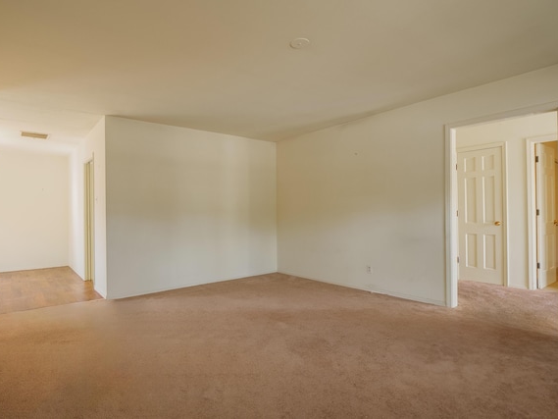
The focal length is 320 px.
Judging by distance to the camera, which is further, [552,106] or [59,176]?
[59,176]

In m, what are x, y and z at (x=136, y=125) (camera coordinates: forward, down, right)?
(4.53, -1.21, -2.04)

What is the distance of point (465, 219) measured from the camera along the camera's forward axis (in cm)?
538

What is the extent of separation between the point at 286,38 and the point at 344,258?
3364mm

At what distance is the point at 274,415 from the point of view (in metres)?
1.85

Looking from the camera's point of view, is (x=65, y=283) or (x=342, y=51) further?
(x=65, y=283)

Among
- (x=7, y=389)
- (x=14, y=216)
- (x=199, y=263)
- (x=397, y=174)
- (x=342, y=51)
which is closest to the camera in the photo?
(x=7, y=389)

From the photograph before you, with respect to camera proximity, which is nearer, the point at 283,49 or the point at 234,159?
the point at 283,49

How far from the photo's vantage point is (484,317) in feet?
11.6

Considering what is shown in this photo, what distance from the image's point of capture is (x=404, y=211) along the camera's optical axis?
4226mm

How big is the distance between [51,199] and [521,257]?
877cm

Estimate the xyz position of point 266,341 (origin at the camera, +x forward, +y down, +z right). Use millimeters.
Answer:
(2887, 1193, -117)

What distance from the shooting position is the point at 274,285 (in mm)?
5121

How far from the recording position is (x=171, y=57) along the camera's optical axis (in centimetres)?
271

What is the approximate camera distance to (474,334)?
306 cm

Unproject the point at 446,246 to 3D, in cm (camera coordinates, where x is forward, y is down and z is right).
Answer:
(381, 44, 196)

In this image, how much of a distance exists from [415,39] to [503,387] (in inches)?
101

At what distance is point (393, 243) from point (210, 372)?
2946 mm

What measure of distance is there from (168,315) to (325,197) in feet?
9.67

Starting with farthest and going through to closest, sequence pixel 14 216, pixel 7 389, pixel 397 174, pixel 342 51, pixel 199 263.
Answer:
pixel 14 216
pixel 199 263
pixel 397 174
pixel 342 51
pixel 7 389

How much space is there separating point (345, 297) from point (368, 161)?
194cm

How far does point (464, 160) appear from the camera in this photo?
17.7 feet

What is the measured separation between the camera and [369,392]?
2095 millimetres
